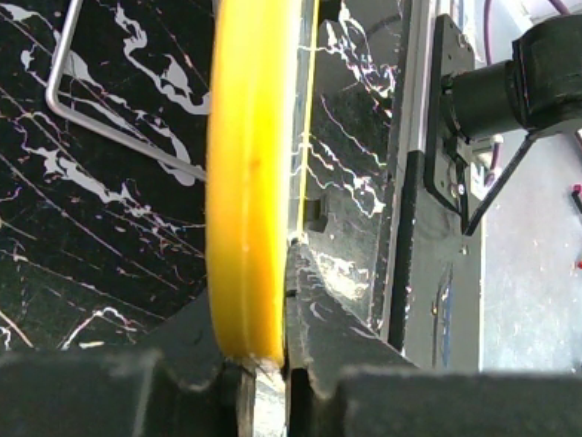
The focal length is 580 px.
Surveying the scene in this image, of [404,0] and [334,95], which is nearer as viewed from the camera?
[334,95]

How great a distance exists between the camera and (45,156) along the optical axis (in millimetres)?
239

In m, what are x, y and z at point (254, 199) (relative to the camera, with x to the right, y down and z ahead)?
(-0.004, -0.002, 0.060)

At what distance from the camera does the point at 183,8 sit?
310mm

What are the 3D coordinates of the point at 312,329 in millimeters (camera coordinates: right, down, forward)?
(3, 17, 89)

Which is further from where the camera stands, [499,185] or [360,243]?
[499,185]

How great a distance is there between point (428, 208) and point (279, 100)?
436 mm

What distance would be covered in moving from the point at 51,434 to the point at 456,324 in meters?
0.489

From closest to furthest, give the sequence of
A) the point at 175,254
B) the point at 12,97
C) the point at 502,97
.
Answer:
1. the point at 12,97
2. the point at 175,254
3. the point at 502,97

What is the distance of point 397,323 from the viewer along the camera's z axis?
43.2cm

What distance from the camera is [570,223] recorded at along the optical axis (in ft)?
2.605

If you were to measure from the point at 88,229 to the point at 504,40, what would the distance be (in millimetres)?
611

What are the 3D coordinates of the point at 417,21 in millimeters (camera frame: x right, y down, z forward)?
(119, -185, 536)

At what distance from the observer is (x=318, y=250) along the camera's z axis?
0.372m

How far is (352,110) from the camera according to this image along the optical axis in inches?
16.79

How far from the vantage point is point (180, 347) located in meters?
0.083

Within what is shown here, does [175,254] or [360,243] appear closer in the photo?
[175,254]

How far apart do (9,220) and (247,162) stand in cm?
19.7

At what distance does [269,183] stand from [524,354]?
1.989 feet

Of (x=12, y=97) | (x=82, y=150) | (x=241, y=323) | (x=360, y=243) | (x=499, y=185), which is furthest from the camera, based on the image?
(x=499, y=185)

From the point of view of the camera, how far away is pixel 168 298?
278 millimetres

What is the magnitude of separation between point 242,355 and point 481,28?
2.184 feet

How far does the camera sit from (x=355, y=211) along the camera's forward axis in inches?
16.17
